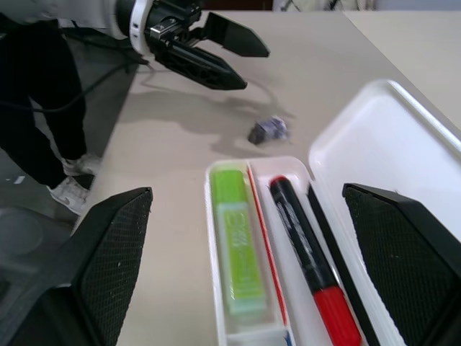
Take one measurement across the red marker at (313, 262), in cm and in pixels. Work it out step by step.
Actual size ≈ 1.6 cm
Endpoints: (301, 268), (325, 258)
Size in the image = sqrt((325 - 301)^2 + (268 - 258)^2) = 26 px
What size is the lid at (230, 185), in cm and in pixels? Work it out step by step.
Actual size ≈ 2.6 cm
Endpoints: (212, 187), (244, 185)
Size in the image = sqrt((244 - 212)^2 + (187 - 185)^2) = 32 px
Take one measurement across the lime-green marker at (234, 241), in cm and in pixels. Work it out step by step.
Actual size ≈ 2.3 cm
Endpoints: (220, 244), (252, 238)
Size in the image = sqrt((252 - 220)^2 + (244 - 238)^2) = 33 px
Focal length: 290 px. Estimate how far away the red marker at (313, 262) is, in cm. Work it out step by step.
Distance from the camera = focal length * actual size / size in the image = 290 * 1.6 / 26 = 17.8 cm
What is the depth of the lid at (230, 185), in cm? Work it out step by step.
Distance from the camera = focal length * actual size / size in the image = 290 * 2.6 / 32 = 23.6 cm
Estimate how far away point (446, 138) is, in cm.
15.3
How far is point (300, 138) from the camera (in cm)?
29.4
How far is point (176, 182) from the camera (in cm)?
25.2
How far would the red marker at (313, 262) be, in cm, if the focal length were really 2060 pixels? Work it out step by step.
Distance from the camera = focal length * actual size / size in the image = 2060 * 1.6 / 26 = 126.8 cm
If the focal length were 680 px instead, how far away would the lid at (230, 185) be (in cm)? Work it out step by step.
Distance from the camera = focal length * actual size / size in the image = 680 * 2.6 / 32 = 55.2 cm
